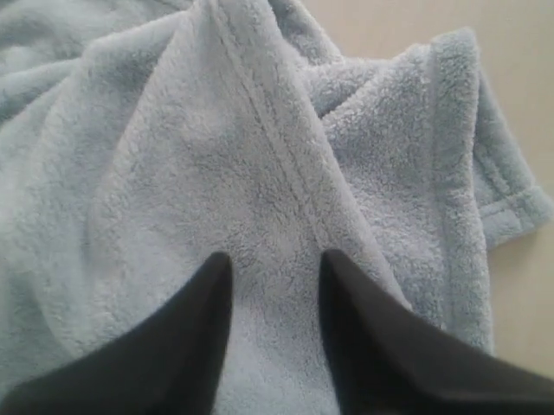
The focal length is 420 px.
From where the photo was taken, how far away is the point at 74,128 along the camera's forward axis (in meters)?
0.21

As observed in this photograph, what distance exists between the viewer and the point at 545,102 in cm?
24.5

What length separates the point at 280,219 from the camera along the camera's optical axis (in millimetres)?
207

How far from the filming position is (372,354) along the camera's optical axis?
2.74 inches

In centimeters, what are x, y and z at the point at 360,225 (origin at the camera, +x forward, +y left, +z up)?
(20.0, -4.0, -1.7)

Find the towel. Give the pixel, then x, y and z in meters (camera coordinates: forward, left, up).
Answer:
(129,173), at (0.205, 0.070, 0.007)

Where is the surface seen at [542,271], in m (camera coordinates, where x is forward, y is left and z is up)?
(0.230, -0.143, -0.045)

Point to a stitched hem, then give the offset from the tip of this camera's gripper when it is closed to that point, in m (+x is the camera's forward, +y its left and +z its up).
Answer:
[278, 164], offset (0.085, 0.000, 0.043)

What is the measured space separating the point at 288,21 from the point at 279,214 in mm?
101

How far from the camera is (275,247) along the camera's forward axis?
8.14 inches

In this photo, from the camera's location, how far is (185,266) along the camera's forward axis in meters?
0.21

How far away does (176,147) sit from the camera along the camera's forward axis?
209mm

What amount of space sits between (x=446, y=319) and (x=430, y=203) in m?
0.06

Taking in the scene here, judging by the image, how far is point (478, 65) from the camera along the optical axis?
0.697ft

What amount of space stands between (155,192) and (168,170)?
1.2 cm
